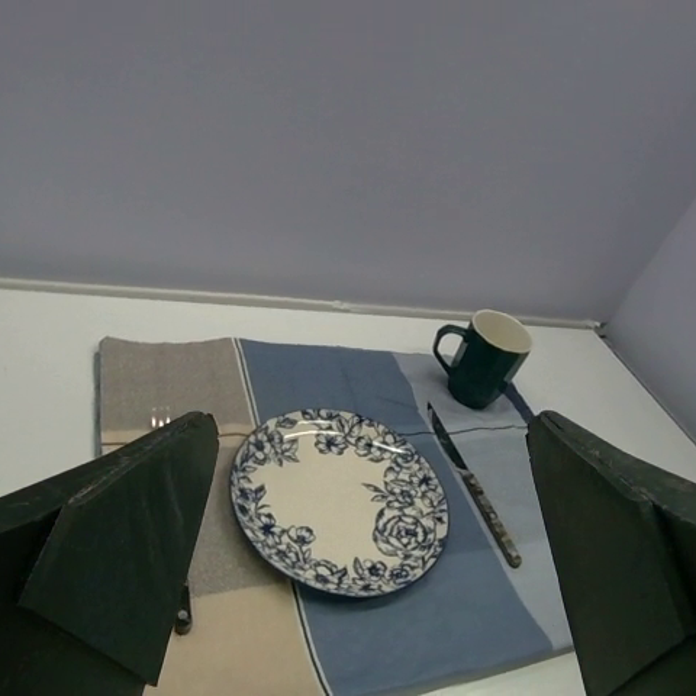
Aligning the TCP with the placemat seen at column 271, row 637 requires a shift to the left.
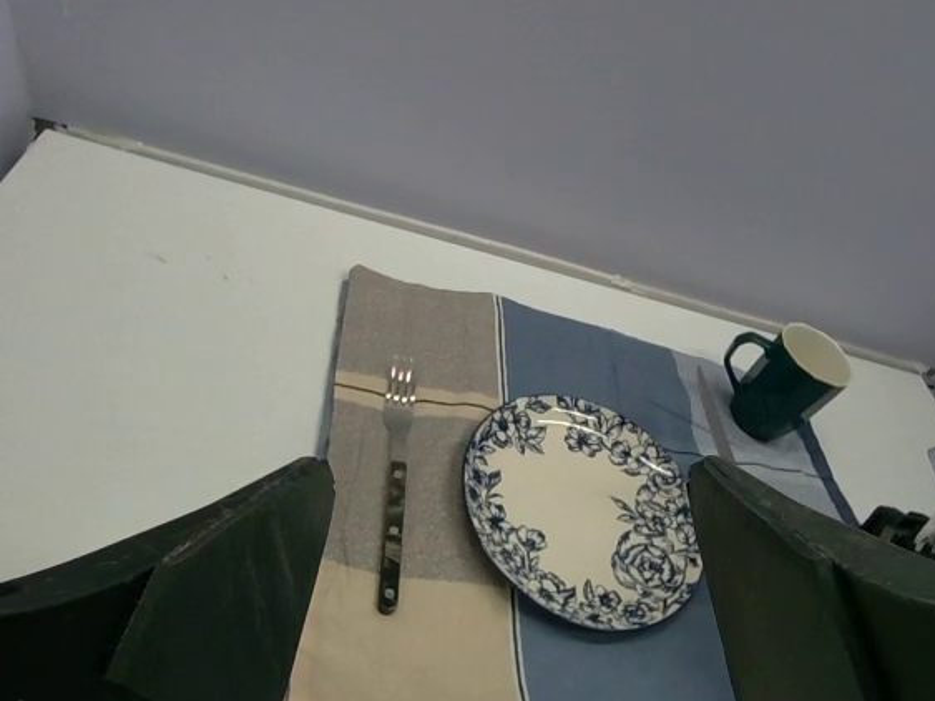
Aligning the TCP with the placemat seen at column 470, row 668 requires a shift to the left.
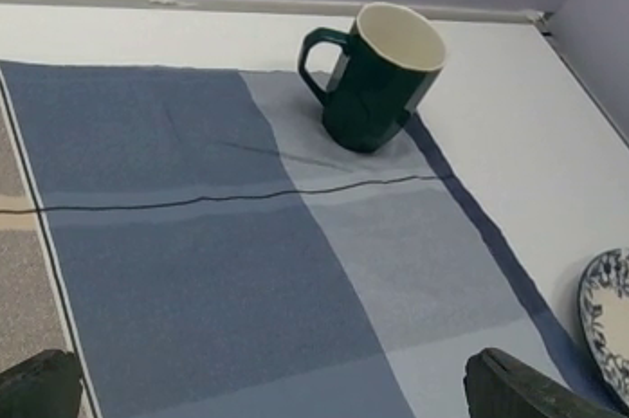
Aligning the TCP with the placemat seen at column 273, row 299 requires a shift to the left.
